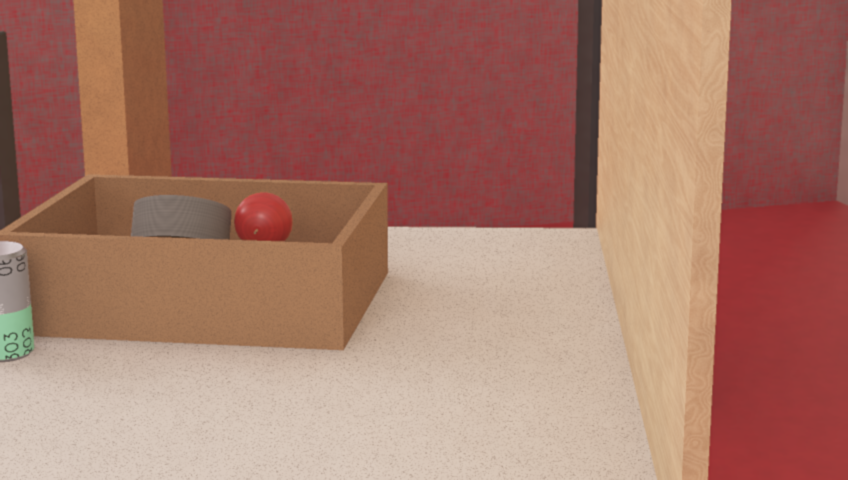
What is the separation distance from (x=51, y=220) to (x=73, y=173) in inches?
112.34

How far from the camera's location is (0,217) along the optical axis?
139.43 inches

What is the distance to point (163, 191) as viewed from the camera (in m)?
1.989

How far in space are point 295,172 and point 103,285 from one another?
312.1cm

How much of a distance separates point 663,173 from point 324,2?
11.419 feet

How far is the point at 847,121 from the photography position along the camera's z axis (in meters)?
5.300

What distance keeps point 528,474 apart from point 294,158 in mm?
3501

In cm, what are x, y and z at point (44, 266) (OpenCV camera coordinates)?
(-43.0, 3.0, 172.8)

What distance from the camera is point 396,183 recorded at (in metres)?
4.937

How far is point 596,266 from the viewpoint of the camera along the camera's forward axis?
6.627 feet

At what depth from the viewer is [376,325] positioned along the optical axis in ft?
5.881

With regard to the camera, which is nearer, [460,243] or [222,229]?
[222,229]

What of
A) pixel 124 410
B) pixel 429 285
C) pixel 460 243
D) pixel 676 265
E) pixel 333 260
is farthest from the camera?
pixel 460 243

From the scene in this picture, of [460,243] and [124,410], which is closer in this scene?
[124,410]

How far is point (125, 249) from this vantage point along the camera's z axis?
5.604 ft

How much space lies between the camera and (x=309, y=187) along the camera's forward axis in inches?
77.13

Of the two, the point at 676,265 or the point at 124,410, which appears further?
the point at 124,410

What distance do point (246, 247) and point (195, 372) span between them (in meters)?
0.149

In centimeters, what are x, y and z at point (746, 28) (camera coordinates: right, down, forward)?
(108.6, -71.2, 513.9)

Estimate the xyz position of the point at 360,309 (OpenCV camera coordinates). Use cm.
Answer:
(-7.5, 8.2, 179.8)

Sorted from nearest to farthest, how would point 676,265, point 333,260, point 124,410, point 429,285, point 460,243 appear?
point 676,265
point 124,410
point 333,260
point 429,285
point 460,243

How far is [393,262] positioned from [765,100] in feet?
11.308

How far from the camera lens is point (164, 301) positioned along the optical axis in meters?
1.718
